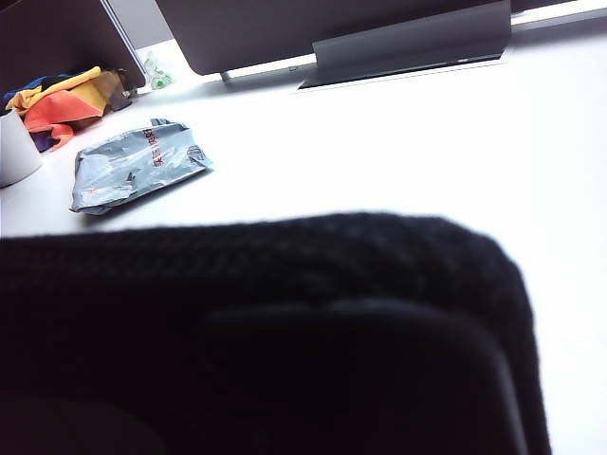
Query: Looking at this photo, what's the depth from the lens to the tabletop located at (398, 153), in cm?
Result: The camera is 53.1 centimetres from the tabletop located at (398, 153).
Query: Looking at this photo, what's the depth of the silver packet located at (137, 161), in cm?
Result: The camera is 71.1 centimetres from the silver packet located at (137, 161).
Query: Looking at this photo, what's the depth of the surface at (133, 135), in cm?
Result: The camera is 77.7 centimetres from the surface at (133, 135).
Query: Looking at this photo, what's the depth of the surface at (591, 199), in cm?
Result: The camera is 36.2 centimetres from the surface at (591, 199).
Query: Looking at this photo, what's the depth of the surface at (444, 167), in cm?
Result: The camera is 47.3 centimetres from the surface at (444, 167).
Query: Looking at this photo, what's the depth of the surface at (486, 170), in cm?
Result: The camera is 44.3 centimetres from the surface at (486, 170).
